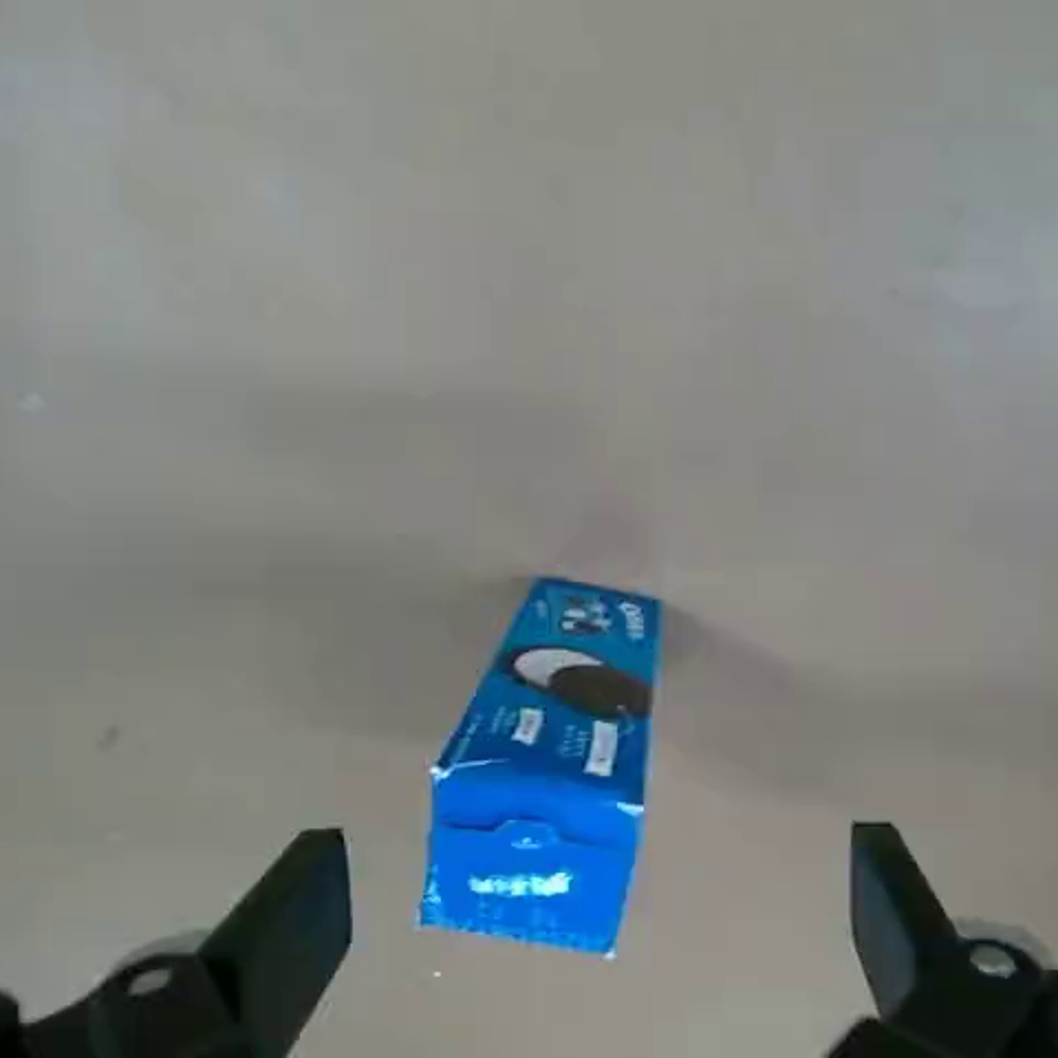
**Question:** 1 inch: is the blue pack wider than that?
**Answer:** Yes

**Question:** Let me know the depth of the blue pack. Roughly is fine.
**Answer:** Around 10 inches

